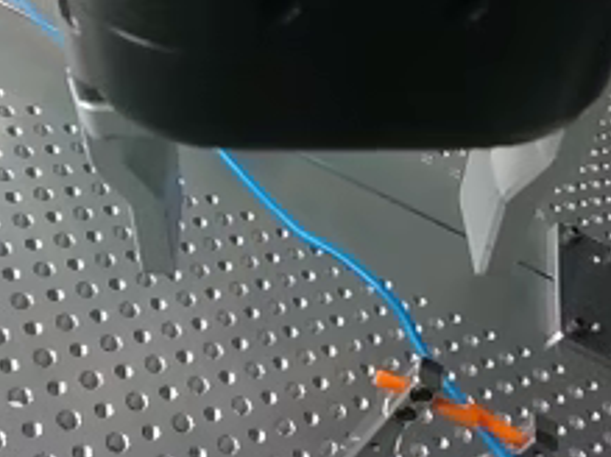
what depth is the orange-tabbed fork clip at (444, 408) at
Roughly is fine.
Measured from the camera, the orange-tabbed fork clip at (444, 408) is 7in away.
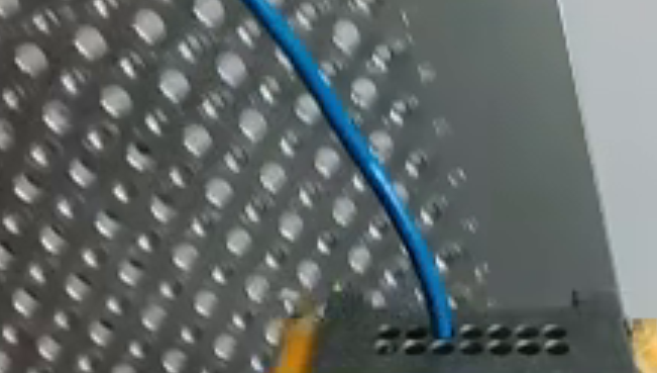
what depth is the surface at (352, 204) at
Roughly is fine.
Measured from the camera, the surface at (352, 204) is 13in away.
